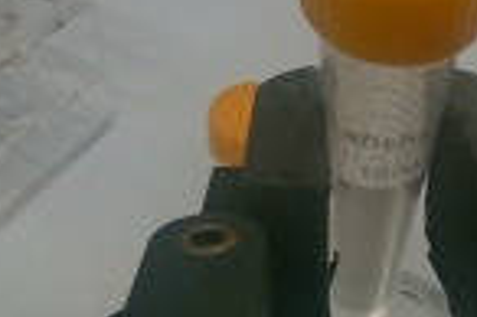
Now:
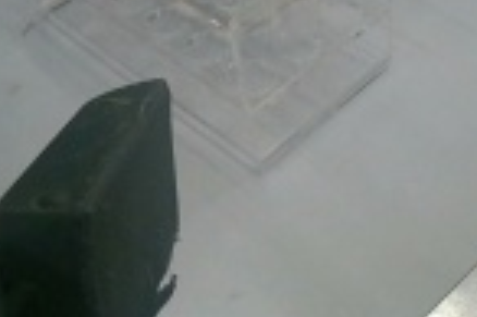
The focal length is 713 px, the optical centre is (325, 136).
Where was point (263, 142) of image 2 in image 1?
out of view
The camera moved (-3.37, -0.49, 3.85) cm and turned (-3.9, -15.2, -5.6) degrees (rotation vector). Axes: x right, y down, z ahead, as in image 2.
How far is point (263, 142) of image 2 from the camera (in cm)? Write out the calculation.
Same point in image 1: out of view, so can't triangulate
Depth by eye ≈ 28.1 cm
